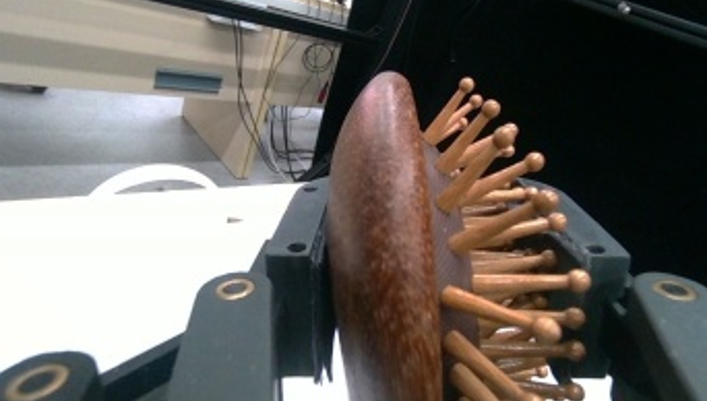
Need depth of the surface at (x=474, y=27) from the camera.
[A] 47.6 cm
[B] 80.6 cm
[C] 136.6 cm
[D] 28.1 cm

C

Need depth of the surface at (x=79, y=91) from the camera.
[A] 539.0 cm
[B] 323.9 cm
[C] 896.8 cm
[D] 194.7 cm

D

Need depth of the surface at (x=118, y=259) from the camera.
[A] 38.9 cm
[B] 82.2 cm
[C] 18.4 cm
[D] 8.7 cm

A

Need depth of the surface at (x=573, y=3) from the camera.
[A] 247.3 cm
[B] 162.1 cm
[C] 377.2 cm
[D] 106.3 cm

D

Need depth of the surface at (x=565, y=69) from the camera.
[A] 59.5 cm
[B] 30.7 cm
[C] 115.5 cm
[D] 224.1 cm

C

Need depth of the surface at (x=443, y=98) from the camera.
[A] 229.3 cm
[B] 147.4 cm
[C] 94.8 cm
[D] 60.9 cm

B

